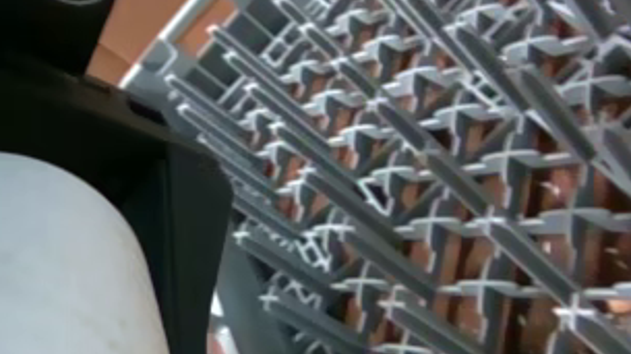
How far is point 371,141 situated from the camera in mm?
479

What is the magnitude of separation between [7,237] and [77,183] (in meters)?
0.03

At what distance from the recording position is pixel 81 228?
0.10m

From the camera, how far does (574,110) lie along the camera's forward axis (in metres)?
0.40

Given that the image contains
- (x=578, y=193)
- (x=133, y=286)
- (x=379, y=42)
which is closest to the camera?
(x=133, y=286)

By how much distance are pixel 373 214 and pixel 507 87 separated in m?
0.10

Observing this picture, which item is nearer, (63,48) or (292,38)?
(63,48)

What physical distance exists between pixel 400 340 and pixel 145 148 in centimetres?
27.6

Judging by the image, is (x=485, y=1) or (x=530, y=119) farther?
(x=485, y=1)

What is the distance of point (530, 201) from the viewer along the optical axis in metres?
0.39

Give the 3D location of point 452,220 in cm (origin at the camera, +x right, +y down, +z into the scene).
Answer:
(7.4, 2.5, 39.3)

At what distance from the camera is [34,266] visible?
0.08 meters

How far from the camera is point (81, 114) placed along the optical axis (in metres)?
0.13

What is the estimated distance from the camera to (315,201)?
486 millimetres

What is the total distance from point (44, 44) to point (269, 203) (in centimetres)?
37.2

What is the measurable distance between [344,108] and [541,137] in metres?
0.16

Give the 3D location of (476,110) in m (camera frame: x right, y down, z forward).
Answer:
(0.093, -0.039, 0.427)

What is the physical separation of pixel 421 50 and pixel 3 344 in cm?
46.7

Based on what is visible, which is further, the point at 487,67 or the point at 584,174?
the point at 487,67

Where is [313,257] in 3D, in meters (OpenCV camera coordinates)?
(-0.003, 0.054, 0.457)

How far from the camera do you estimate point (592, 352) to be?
0.33 m

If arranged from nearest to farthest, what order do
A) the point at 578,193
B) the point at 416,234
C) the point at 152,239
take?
the point at 152,239 < the point at 578,193 < the point at 416,234

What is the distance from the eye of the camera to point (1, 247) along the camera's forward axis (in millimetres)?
83
